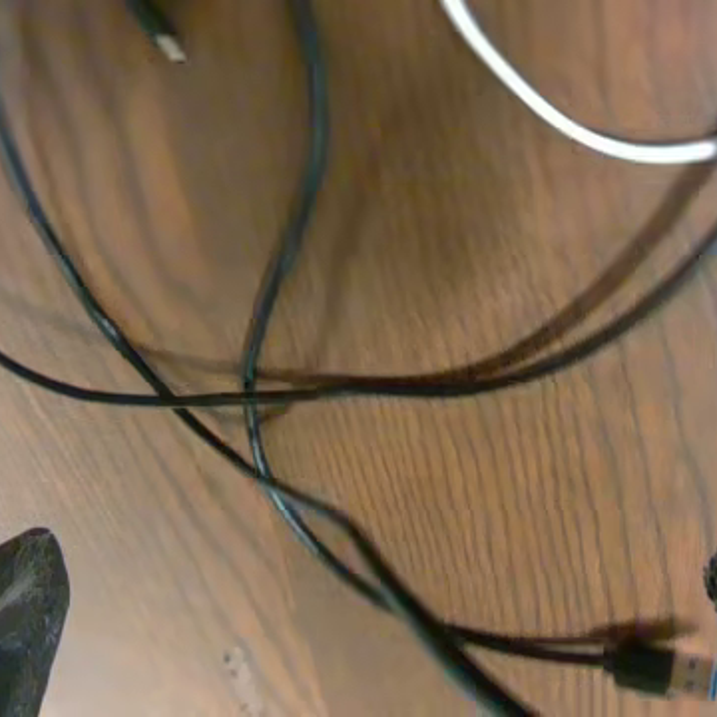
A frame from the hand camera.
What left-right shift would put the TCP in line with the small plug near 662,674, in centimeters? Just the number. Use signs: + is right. +9.4
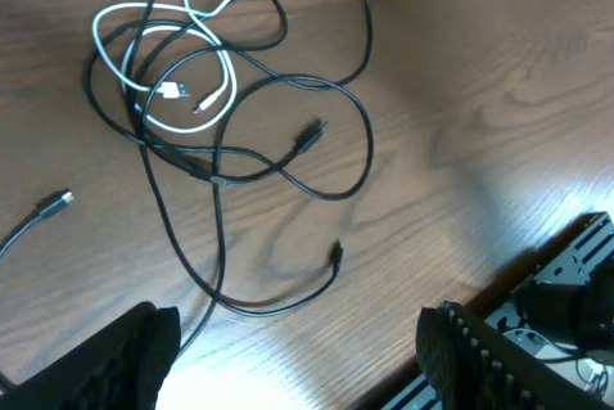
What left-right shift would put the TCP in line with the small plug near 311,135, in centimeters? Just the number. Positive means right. +1.0
